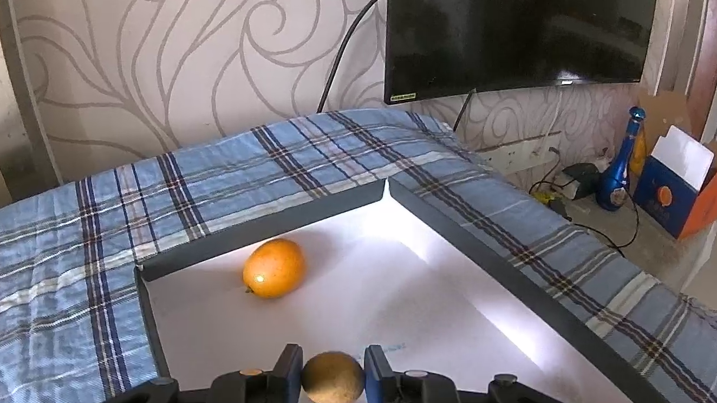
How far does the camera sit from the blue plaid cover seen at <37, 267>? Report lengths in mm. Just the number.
263
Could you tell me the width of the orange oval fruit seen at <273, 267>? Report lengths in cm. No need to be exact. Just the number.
4
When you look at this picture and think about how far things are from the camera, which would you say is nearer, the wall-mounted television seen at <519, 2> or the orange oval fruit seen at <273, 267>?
orange oval fruit
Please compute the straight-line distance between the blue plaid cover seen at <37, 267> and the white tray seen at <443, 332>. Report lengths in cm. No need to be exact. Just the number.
30
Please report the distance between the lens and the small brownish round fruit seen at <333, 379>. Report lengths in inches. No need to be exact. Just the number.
5
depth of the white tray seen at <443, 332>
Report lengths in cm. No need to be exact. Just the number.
21
